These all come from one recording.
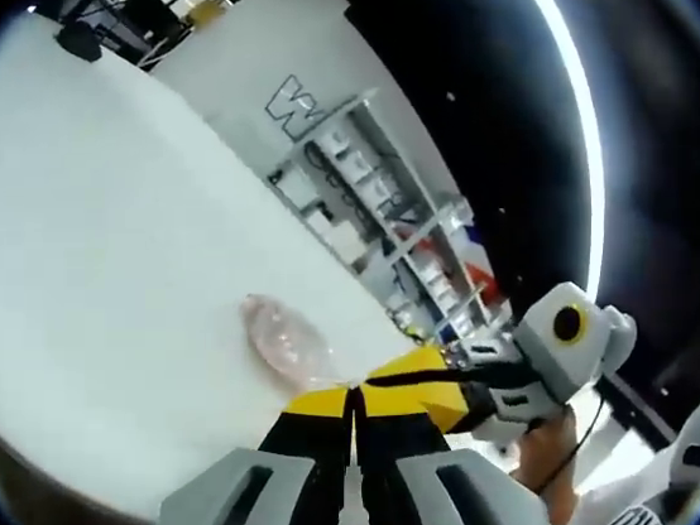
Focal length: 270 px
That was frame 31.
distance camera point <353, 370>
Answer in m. 0.28 m.
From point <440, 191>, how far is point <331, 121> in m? 2.15 m.
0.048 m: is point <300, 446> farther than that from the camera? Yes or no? Yes.
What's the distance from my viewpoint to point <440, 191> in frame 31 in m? 3.62 m.
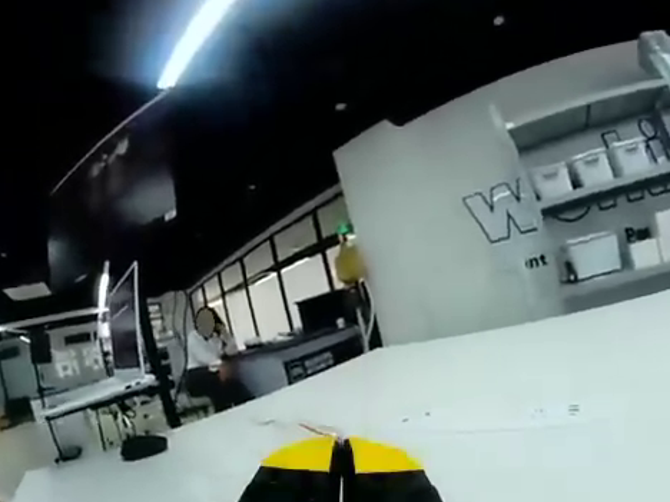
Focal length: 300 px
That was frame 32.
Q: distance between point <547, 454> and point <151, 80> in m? 2.53 m.
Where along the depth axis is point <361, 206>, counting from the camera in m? 3.05 m.
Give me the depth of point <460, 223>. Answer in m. 2.49 m.
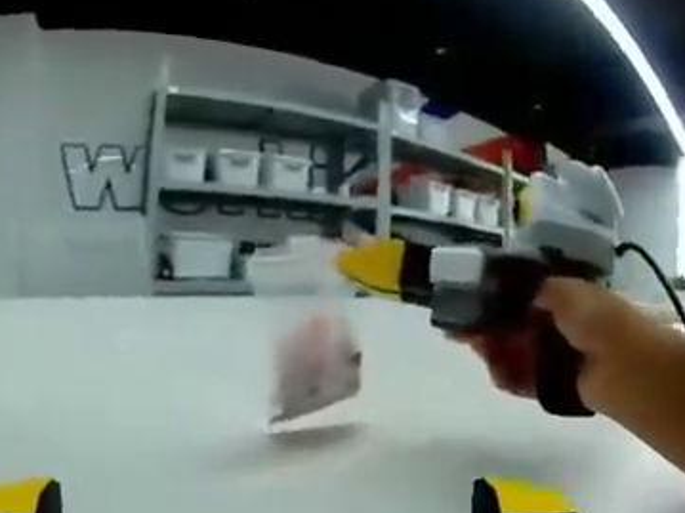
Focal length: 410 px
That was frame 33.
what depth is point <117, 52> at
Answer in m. 2.35 m.
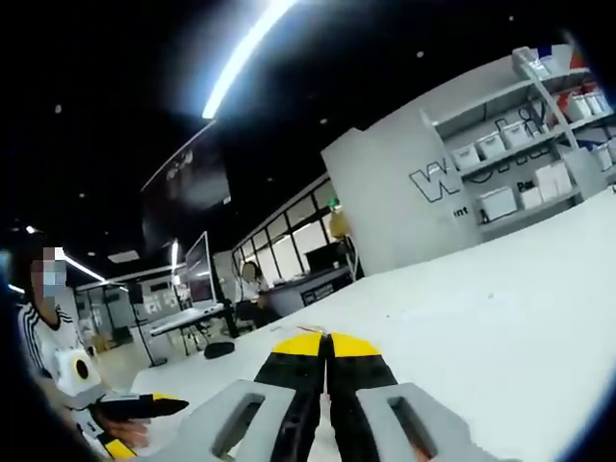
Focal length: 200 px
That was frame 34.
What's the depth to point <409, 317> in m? 0.37 m.
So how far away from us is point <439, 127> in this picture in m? 1.61 m.
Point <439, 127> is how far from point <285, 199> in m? 3.67 m.
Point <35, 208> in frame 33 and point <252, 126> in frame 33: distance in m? 1.63 m.
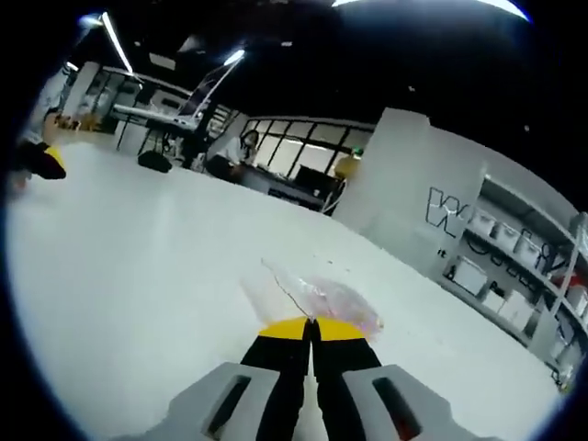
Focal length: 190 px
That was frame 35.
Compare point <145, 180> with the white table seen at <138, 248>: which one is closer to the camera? The white table seen at <138, 248>.
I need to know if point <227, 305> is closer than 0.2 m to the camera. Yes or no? Yes.
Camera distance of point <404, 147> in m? 2.32 m.
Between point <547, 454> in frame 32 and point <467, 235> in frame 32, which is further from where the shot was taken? Point <467, 235> in frame 32.
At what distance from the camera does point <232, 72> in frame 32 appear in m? 1.92 m.
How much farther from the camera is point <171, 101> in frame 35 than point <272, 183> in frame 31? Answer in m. 1.08 m.
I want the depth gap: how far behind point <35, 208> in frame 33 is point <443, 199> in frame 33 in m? 1.20 m.
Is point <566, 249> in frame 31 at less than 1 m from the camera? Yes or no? No.
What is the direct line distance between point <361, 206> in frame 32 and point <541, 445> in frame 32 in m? 2.92 m.
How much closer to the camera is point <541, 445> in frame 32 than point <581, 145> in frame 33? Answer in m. 4.53 m.
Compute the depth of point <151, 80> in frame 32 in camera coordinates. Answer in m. 1.63 m.
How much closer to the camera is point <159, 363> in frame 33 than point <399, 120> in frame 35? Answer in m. 1.95 m.
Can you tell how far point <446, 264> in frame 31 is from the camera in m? 3.85 m.
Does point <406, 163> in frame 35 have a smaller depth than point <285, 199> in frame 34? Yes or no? Yes.
